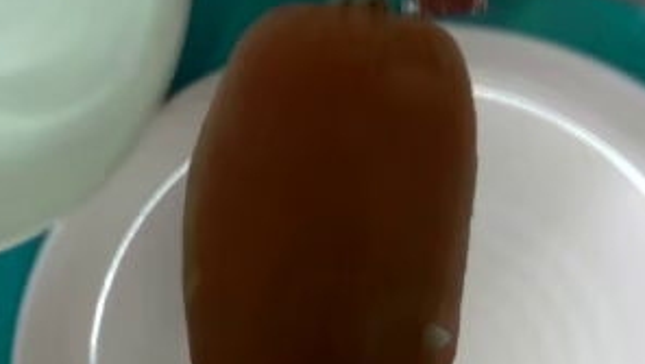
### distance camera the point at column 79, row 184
From the viewpoint of this photo, the point at column 79, row 184 is 0.134 m away.

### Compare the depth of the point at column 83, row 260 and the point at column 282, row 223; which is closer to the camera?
For the point at column 83, row 260 versus the point at column 282, row 223, closer to the camera is the point at column 282, row 223.

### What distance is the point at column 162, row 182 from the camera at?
The camera sees the point at column 162, row 182 at a depth of 0.168 m.

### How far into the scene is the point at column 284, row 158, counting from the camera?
From the lens, the point at column 284, row 158 is about 0.071 m away.

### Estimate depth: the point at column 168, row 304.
From where the picture was taken, the point at column 168, row 304 is about 0.179 m away.

